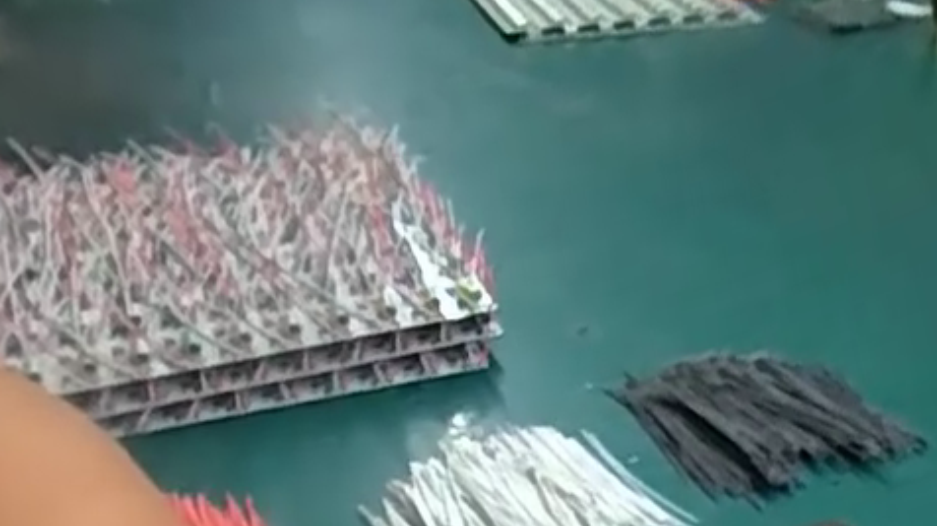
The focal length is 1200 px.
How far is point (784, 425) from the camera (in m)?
0.54
